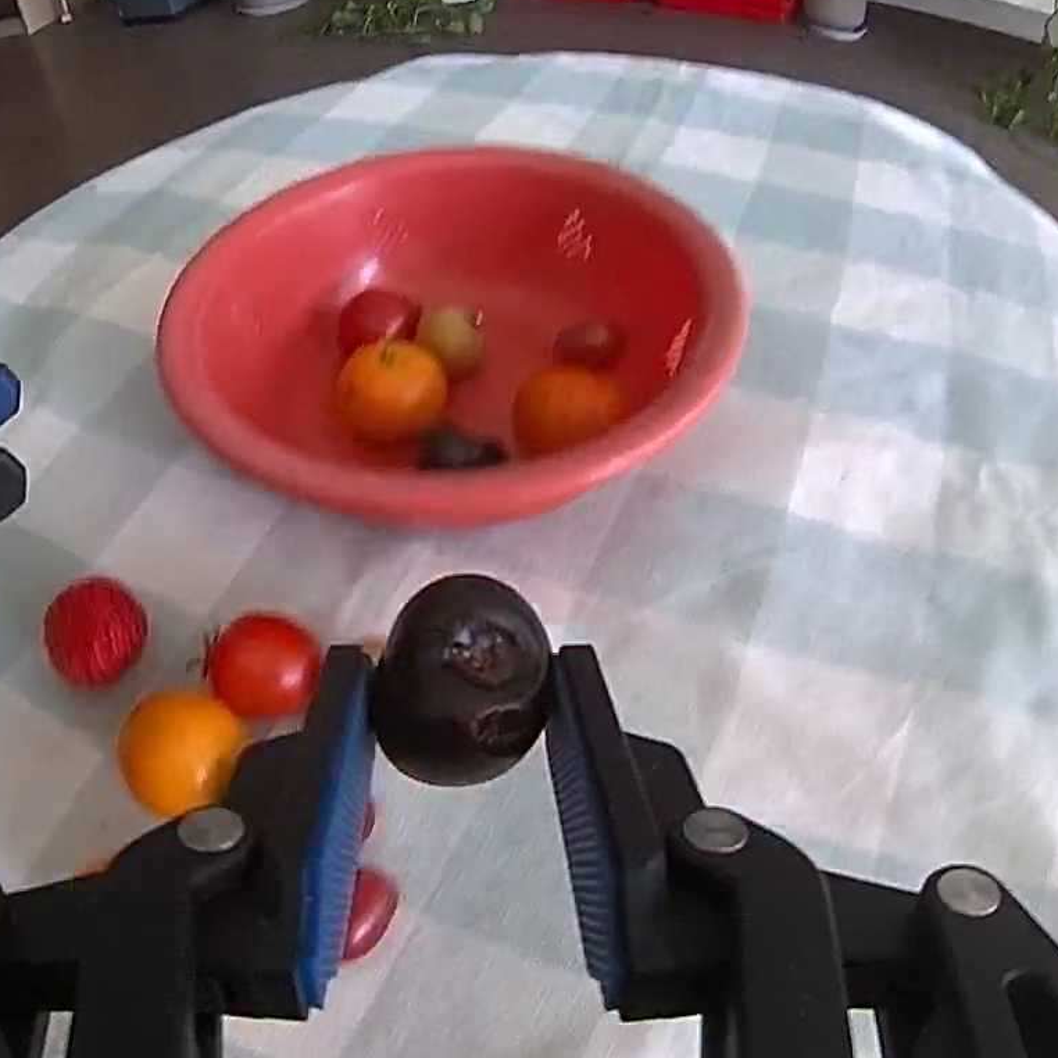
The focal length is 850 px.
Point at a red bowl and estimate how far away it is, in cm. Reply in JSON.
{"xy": [540, 240], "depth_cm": 34.0}
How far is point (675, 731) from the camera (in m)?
0.221
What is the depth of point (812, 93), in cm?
47.9
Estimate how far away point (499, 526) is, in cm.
27.4
